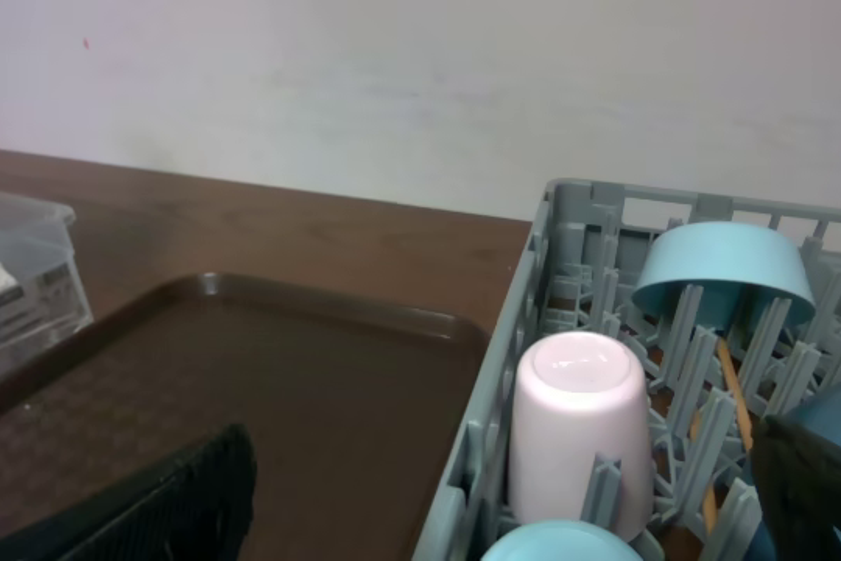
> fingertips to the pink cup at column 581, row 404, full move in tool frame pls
right: 0.036 m, down: 0.062 m, forward: 0.096 m
